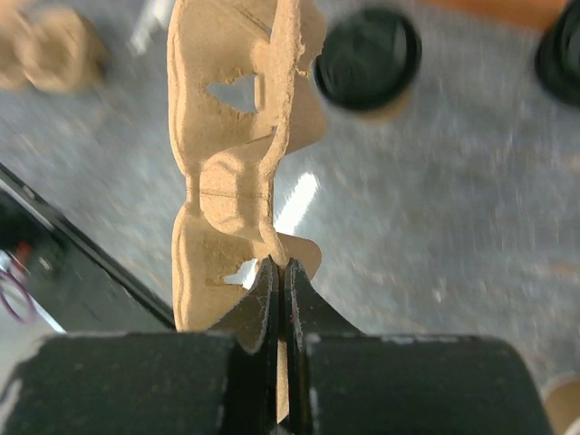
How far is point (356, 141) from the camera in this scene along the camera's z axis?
15.16 inches

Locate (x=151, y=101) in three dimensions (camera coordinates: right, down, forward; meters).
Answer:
(-0.189, -0.161, 0.487)

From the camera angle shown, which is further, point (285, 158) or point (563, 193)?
point (285, 158)

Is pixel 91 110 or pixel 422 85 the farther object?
pixel 91 110

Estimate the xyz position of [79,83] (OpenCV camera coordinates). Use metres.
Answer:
(-0.283, -0.182, 0.475)

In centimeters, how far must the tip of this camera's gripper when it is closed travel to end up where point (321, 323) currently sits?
6.8

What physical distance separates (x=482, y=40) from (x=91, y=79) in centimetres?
49.3

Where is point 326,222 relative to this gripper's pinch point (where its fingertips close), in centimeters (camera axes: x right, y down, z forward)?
(4.4, -1.6, 24.5)

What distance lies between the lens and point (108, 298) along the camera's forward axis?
50.0 centimetres

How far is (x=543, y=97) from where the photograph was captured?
0.33 meters

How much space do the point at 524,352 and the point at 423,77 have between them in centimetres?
28.3

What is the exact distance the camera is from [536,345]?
0.32m

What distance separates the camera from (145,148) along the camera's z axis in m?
0.49

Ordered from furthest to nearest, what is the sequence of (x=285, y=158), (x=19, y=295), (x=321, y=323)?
(x=19, y=295), (x=285, y=158), (x=321, y=323)

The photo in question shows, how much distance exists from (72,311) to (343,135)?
465 millimetres

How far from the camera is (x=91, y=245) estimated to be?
0.52 meters

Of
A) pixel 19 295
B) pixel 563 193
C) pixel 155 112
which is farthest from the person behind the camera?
pixel 19 295

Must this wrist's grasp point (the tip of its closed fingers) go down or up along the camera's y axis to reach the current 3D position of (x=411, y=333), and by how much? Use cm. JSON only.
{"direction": "down", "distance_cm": 9.6}

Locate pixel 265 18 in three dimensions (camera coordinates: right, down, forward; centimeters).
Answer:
(-1.1, -9.7, 17.1)

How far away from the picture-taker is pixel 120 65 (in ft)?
1.67

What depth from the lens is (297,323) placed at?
84 millimetres

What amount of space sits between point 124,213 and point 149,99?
163 mm

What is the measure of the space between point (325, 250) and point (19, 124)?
0.56m

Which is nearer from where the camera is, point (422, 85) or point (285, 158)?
point (422, 85)

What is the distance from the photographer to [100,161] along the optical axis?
51.7 centimetres

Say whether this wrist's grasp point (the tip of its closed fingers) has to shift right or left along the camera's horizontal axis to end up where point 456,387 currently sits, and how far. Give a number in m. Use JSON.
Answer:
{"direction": "right", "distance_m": 0.017}

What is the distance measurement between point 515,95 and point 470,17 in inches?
3.58
